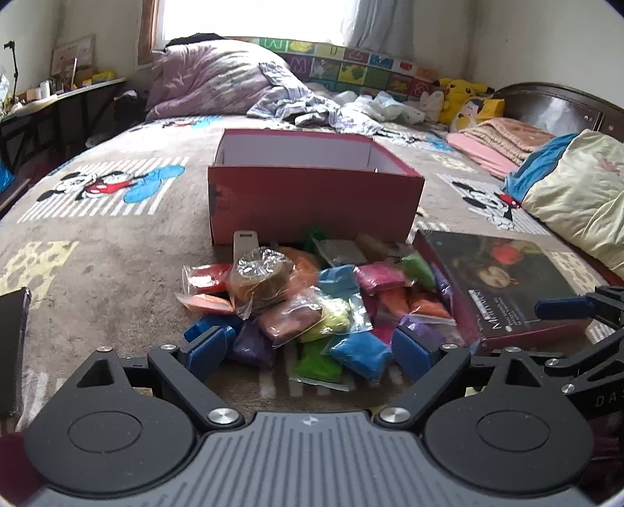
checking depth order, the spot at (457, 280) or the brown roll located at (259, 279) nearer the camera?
brown roll located at (259, 279)
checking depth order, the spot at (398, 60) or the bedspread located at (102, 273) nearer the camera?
bedspread located at (102, 273)
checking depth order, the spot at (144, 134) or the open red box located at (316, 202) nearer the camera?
open red box located at (316, 202)
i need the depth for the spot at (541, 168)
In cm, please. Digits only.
64.8
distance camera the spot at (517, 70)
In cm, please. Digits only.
113.0
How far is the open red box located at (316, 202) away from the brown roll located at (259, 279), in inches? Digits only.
5.4
